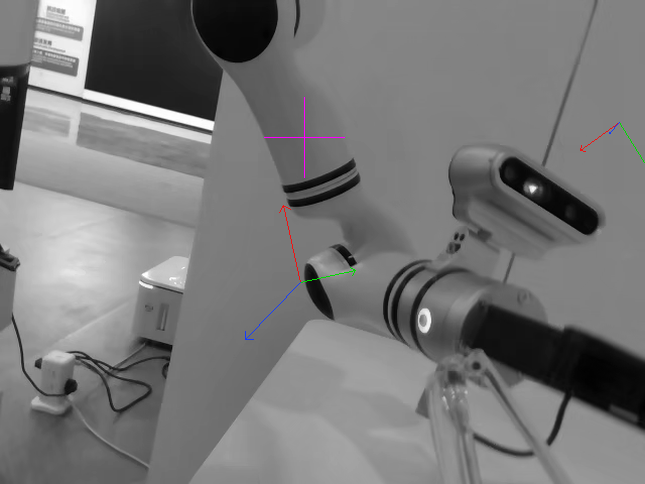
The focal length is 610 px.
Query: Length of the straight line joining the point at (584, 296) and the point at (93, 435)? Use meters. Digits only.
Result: 1.26
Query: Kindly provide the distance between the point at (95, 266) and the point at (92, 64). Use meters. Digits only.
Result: 2.68
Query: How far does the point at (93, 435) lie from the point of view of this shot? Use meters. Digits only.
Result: 1.51
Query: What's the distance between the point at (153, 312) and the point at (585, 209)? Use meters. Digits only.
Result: 1.70
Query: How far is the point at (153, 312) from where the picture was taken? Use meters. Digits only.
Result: 1.92
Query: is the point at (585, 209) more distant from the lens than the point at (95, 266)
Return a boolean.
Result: false
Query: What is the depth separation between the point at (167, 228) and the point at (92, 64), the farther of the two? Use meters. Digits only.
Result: 1.42
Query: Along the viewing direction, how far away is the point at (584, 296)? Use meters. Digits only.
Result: 0.69
